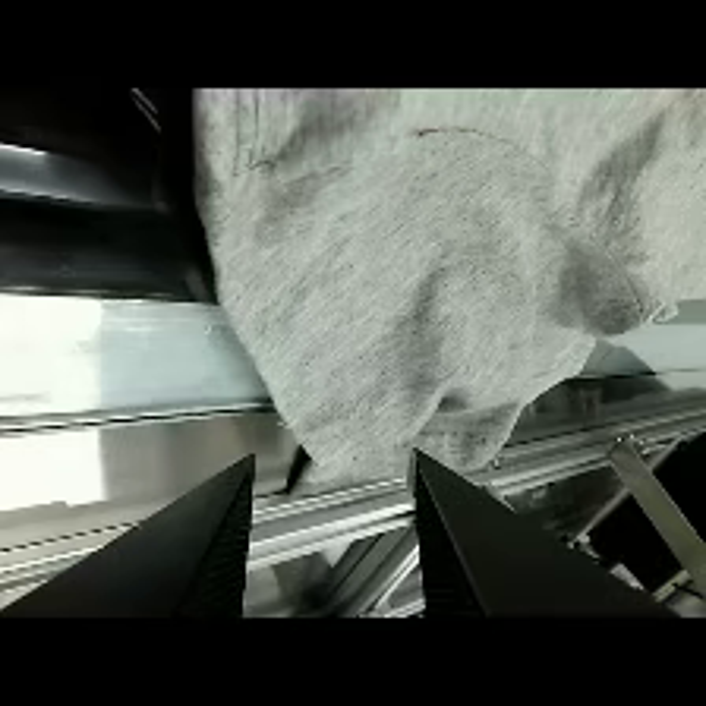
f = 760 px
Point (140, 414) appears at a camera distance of 0.204 meters.
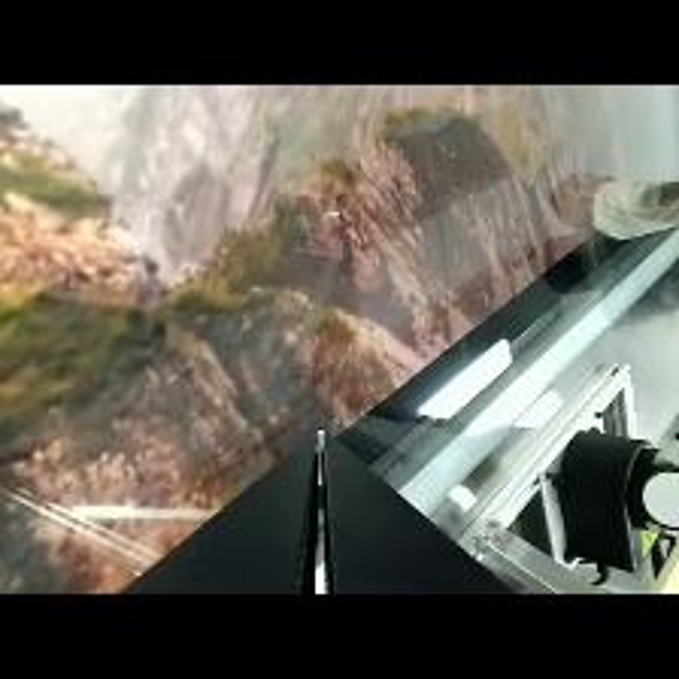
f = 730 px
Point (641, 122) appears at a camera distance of 0.886 meters.
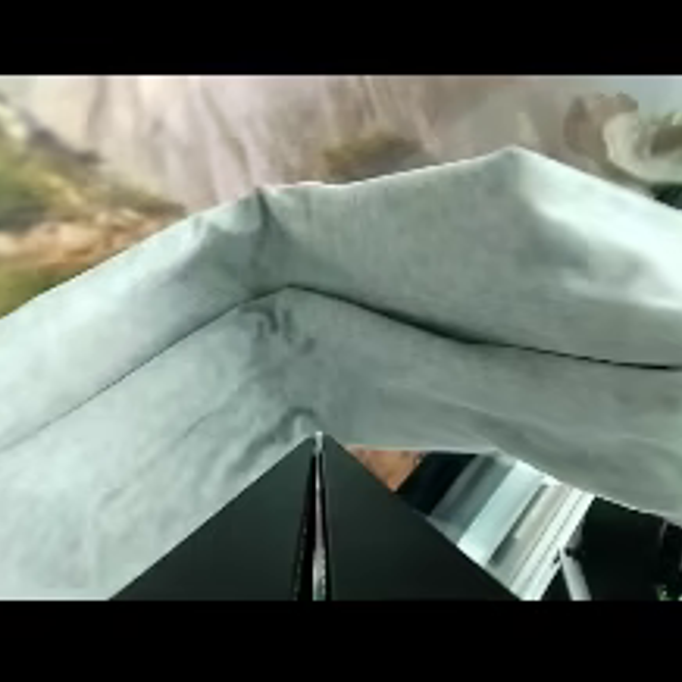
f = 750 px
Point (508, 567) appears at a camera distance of 0.670 meters.
